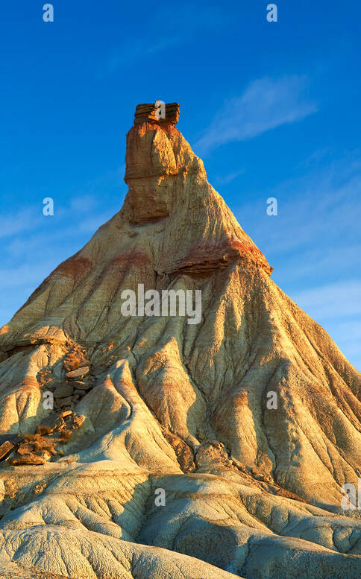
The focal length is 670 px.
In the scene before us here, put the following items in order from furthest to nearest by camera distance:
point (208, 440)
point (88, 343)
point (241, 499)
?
point (88, 343)
point (208, 440)
point (241, 499)

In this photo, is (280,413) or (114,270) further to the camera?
(114,270)

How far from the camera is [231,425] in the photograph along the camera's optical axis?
44.7 meters

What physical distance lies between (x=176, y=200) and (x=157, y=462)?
97.2 ft

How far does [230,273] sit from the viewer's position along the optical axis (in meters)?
55.7

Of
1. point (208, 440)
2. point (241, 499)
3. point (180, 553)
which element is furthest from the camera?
point (208, 440)

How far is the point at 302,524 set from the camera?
3285 centimetres

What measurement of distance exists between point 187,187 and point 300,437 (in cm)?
2751

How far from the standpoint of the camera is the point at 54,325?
2169 inches

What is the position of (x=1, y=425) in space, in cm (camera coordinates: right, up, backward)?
(-1166, -886, -4315)

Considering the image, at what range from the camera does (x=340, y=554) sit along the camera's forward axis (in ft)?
91.5

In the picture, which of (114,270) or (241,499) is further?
(114,270)

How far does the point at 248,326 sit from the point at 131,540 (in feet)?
80.1

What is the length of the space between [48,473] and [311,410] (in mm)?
19492

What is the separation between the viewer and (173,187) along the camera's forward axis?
62.8 m

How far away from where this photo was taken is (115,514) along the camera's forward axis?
108 feet

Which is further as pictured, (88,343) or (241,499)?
(88,343)

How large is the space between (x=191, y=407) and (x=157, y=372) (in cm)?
370

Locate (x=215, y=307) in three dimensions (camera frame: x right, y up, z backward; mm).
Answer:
(2810, -1455, -53703)

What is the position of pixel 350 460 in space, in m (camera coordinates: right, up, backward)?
(11.12, -11.15, -43.56)

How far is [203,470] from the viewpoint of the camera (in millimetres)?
40228

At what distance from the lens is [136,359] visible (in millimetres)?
50765

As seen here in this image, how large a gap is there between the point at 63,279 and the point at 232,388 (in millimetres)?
20809
